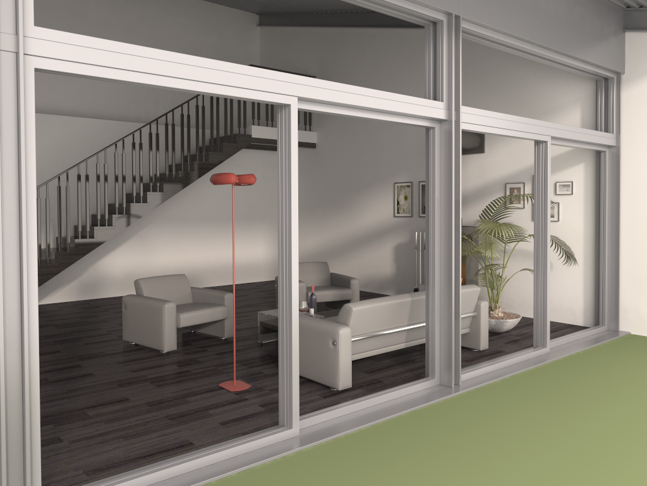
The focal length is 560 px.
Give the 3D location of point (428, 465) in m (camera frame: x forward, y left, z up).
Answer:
(3.27, -0.61, -1.42)

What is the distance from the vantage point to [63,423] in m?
3.93

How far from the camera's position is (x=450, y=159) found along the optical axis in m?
4.58

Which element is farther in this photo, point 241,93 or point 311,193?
point 311,193

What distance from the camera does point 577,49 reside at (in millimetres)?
5875

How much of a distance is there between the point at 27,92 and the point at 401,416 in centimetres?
313

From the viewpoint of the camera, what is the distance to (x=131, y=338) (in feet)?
20.2

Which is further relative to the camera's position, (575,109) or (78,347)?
(575,109)

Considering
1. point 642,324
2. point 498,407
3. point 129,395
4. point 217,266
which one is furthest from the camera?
point 217,266

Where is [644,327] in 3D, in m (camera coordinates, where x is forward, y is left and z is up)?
(6.51, -3.74, -1.23)

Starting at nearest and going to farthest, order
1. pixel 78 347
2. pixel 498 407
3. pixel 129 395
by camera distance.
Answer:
pixel 498 407 < pixel 129 395 < pixel 78 347

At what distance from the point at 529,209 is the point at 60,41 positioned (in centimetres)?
641

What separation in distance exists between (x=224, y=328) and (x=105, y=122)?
16.2 feet

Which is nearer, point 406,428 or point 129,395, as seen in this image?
point 406,428

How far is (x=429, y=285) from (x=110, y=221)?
18.8 ft

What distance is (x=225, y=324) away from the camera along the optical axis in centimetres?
636

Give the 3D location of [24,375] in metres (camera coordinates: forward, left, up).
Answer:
(2.57, 1.37, -0.71)

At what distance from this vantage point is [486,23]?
482 cm

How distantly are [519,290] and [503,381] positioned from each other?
3.16m

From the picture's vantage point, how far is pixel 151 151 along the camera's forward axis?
8.94 meters

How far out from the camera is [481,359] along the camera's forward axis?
5.55 meters

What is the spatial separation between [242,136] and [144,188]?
1.92 m

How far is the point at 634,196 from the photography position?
657 centimetres
